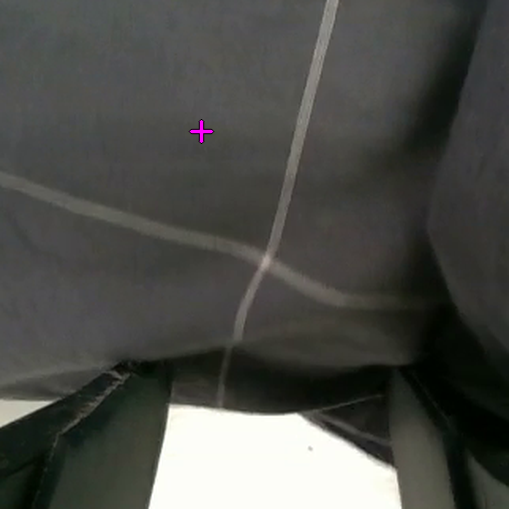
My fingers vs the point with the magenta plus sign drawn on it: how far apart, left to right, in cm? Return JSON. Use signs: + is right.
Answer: {"right_cm": -1.4}
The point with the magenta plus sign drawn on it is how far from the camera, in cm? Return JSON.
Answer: {"estimate_cm": 12.1}
